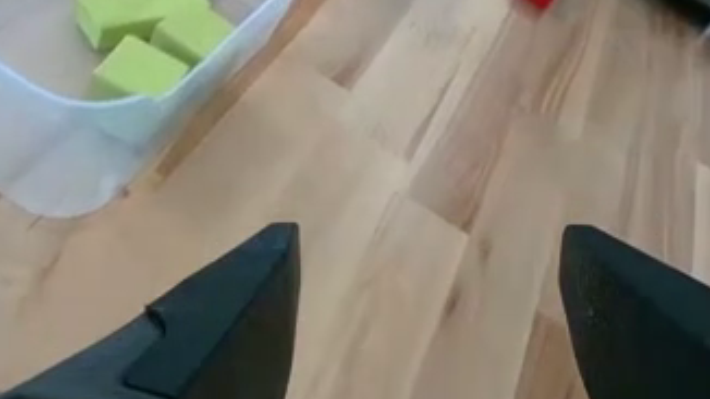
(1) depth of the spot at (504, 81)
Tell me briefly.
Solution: 0.438 metres, roughly.
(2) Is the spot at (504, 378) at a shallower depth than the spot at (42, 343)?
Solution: No.
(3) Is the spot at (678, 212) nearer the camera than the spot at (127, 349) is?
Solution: No.
